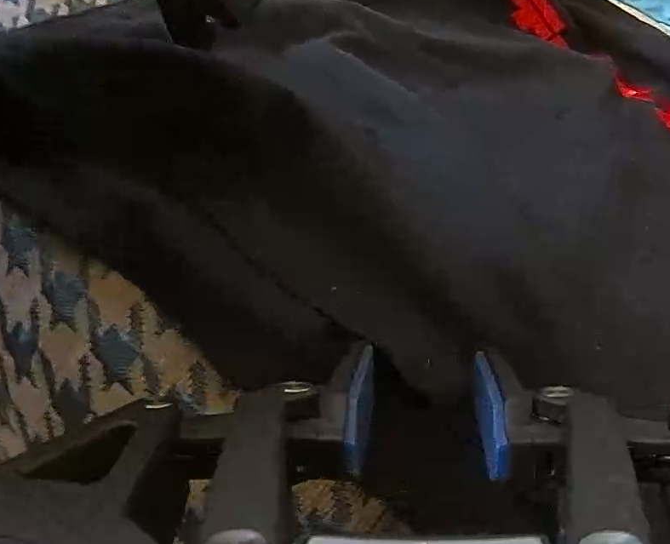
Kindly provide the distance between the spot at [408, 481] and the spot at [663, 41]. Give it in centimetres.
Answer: 37.8cm
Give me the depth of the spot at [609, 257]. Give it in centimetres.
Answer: 24.3cm
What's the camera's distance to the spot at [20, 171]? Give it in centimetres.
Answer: 17.3cm
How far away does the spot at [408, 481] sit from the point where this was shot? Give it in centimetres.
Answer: 14.7cm
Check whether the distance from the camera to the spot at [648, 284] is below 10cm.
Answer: no
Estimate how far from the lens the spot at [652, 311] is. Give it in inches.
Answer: 9.0in
